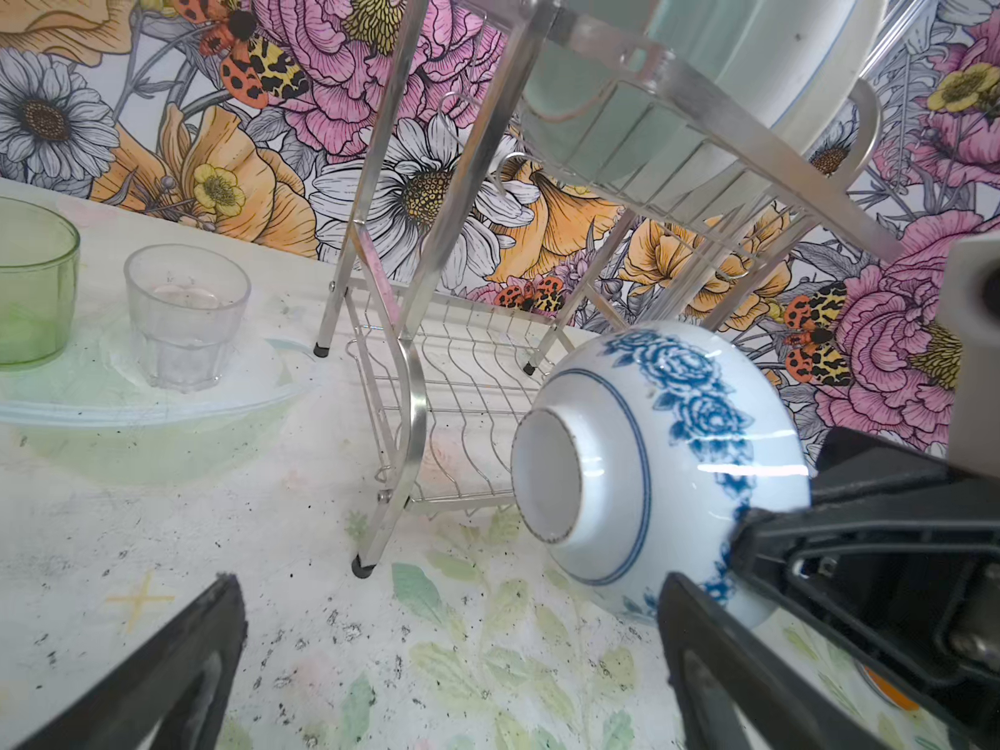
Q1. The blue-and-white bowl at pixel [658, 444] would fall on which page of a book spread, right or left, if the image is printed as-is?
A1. right

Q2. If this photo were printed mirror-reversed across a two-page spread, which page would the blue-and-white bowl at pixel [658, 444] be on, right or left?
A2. left

